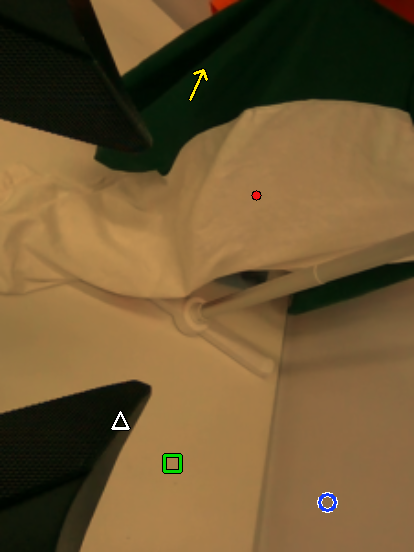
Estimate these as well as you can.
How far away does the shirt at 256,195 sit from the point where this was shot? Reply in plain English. From the viewpoint of this photo, the shirt at 256,195 is 47 cm away.
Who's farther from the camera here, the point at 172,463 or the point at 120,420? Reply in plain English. Of the pair the point at 172,463 and the point at 120,420, the one farther out is the point at 172,463.
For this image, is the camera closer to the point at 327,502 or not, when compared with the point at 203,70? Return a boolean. false
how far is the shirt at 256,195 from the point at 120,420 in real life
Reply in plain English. Between the point at 120,420 and the shirt at 256,195, the distance is 39 cm.
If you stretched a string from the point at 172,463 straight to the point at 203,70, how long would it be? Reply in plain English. In the real scene, the point at 172,463 and the point at 203,70 are separated by 50 cm, point to point.
